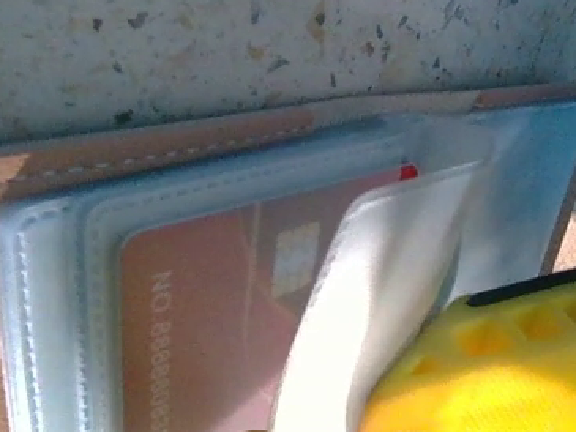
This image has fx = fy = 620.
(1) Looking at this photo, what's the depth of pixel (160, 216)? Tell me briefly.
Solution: It's 0.080m away.
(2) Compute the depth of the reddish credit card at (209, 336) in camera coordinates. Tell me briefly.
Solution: 0.095m, roughly.
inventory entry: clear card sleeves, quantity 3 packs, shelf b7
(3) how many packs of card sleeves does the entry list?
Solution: 3 packs
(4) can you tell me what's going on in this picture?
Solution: an open wallet or card holder with clear plastic sleeves is lying on a speckled surface, with a card tucked into one of the sleeves. a whitish flap is sticking up in front of the card, and something bright yellow with dimples pokes in from the lower right.
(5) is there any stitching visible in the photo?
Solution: yes, there's stitching visible.
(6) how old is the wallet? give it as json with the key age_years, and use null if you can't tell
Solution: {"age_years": null}
